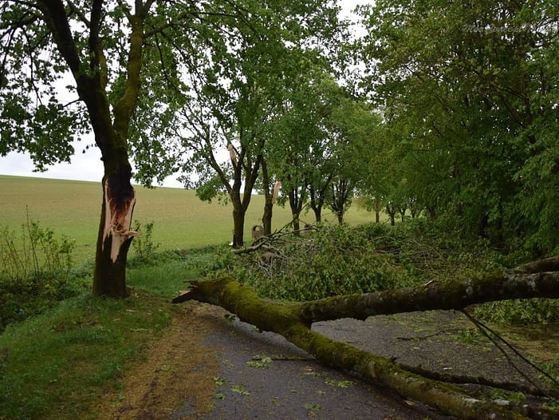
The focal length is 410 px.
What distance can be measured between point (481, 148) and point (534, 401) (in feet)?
32.1

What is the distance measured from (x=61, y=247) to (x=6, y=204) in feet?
102

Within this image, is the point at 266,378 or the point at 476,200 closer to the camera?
the point at 266,378

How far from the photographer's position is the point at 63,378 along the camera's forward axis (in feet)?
16.1

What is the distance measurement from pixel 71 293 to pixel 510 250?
12725 millimetres

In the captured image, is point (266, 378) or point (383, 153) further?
point (383, 153)

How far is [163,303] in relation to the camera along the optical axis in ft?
29.3

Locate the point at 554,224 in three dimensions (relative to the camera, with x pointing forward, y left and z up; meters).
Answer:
(10.38, -7.01, -0.38)

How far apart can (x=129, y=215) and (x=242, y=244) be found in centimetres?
1250

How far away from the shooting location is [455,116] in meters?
13.9

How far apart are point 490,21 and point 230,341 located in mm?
11510

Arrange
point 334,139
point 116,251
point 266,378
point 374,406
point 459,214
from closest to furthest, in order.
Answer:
point 374,406, point 266,378, point 116,251, point 459,214, point 334,139

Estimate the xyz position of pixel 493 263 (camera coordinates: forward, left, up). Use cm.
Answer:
(1121, -586, -147)

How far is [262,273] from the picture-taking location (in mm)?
10834

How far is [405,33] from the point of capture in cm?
1385

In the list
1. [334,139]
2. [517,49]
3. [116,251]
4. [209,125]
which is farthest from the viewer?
[334,139]

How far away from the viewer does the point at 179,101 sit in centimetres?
1182

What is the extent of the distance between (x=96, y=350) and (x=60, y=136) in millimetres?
5332

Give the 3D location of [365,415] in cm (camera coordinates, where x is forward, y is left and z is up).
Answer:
(423, -89, -211)

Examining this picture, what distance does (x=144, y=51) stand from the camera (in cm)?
1165

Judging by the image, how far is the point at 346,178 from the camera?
90.9 ft

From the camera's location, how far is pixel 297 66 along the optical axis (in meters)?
10.0

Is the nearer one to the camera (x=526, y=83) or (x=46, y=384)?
(x=46, y=384)
